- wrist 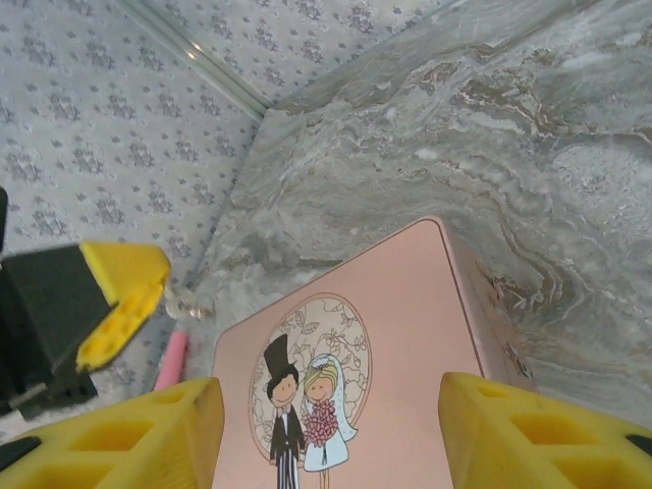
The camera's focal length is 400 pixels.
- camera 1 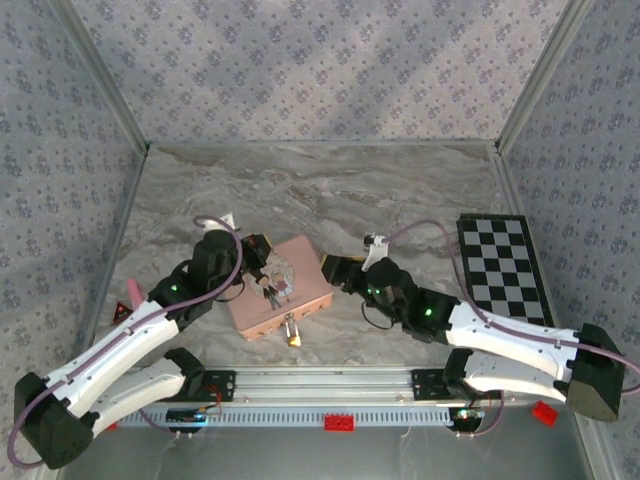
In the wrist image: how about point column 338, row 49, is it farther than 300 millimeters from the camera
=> Yep.
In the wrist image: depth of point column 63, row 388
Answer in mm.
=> 184 millimeters or so.
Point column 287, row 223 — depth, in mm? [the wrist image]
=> The camera is 558 millimeters from point column 287, row 223.
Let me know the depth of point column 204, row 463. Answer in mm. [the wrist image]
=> 82 millimeters.
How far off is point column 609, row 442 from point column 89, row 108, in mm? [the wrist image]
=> About 773 millimeters.
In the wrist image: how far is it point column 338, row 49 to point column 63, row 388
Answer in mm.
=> 665 millimeters or so.
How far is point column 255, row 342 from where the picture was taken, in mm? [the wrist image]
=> Point column 255, row 342 sits about 333 millimeters away.
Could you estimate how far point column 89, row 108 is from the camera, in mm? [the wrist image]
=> 648 millimeters or so.
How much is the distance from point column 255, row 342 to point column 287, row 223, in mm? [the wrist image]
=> 252 millimeters
